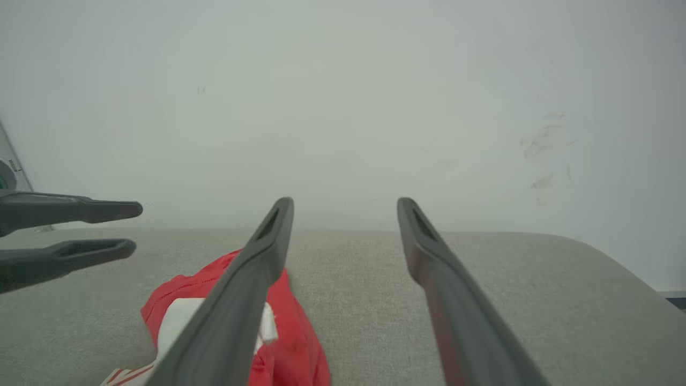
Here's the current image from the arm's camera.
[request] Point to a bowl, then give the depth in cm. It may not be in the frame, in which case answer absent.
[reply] absent
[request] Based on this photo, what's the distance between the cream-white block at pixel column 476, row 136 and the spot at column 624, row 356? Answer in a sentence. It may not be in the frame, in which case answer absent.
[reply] absent
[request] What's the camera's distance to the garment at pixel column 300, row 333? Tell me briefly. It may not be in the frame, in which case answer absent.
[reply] Approximately 21.2 cm.
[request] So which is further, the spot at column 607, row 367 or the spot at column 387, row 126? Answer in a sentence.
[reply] That's the spot at column 387, row 126.
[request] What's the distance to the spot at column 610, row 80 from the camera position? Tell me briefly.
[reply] 47.5 cm or so.
